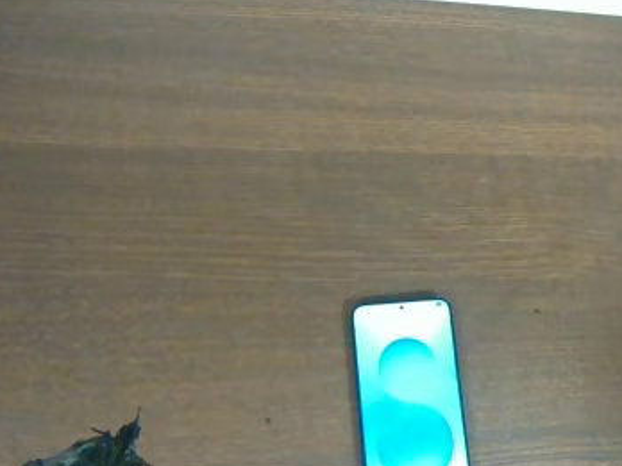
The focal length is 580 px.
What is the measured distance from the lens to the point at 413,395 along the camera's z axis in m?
0.407

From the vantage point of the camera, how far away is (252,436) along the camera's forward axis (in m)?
0.406

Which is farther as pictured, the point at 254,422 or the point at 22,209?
the point at 22,209

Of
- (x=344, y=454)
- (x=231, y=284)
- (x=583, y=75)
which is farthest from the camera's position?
(x=583, y=75)

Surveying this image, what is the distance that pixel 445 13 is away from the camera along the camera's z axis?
51.5 centimetres

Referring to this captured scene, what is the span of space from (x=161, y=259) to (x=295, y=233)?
0.098 metres

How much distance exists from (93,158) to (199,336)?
157mm

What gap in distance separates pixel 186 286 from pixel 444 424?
210 mm

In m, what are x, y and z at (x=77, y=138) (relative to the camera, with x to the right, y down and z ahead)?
(-0.170, -0.069, 0.472)

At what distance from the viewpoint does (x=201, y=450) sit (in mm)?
403

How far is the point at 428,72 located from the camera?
19.57 inches

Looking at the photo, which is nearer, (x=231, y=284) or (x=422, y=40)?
(x=231, y=284)

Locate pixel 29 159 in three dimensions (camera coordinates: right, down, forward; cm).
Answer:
(-20.1, -5.2, 46.6)

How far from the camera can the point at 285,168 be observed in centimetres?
46.8

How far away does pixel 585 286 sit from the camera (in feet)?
1.448

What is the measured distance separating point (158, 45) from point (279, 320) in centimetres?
24.2

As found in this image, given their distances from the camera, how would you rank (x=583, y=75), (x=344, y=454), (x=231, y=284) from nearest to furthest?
(x=344, y=454) → (x=231, y=284) → (x=583, y=75)

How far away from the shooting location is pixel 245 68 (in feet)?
1.619

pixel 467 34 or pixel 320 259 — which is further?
pixel 467 34

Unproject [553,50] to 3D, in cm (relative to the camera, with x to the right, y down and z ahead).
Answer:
(22.0, -16.7, 50.8)

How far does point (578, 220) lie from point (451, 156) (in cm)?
12.0

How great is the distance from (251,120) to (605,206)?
30.2 cm

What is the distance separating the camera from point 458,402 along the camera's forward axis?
0.405 m
